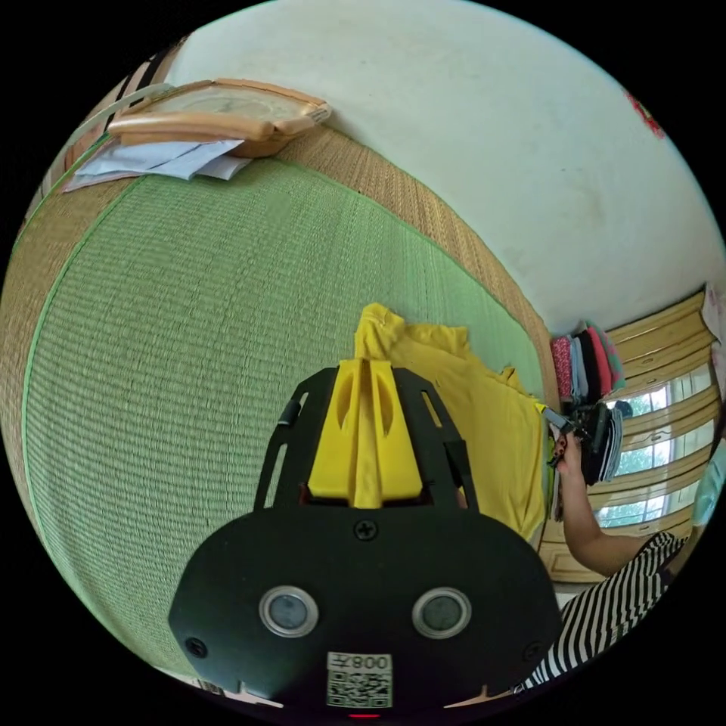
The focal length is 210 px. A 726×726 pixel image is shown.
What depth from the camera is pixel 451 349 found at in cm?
28.1

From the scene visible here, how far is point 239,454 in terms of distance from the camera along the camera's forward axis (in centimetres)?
12.5

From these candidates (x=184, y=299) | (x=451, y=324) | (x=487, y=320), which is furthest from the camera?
(x=487, y=320)

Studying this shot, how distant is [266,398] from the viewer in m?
0.146

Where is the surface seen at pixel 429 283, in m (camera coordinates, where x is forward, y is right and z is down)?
(0.303, 0.095, -0.130)

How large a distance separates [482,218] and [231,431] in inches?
30.07

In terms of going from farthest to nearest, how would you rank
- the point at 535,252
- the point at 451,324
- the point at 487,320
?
the point at 535,252 → the point at 487,320 → the point at 451,324

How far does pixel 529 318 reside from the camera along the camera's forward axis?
2.372 feet

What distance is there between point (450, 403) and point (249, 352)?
0.725 feet

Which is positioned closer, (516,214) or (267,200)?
(267,200)

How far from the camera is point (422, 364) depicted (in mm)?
231

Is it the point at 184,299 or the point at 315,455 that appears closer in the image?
the point at 315,455

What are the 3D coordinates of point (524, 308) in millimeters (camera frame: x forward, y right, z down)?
(704, 634, -242)

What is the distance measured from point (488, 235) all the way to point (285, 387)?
0.755 meters

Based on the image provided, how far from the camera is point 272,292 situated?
0.166 metres

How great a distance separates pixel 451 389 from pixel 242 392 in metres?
0.226

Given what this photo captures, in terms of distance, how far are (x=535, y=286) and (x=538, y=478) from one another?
2.574ft

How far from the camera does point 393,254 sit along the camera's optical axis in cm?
27.2

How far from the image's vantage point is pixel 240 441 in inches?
5.01

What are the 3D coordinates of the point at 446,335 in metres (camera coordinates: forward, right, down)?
(0.279, 0.108, -0.046)

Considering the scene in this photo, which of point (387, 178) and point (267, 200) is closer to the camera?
point (267, 200)

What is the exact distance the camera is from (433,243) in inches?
13.70

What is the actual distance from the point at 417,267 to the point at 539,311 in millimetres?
1031
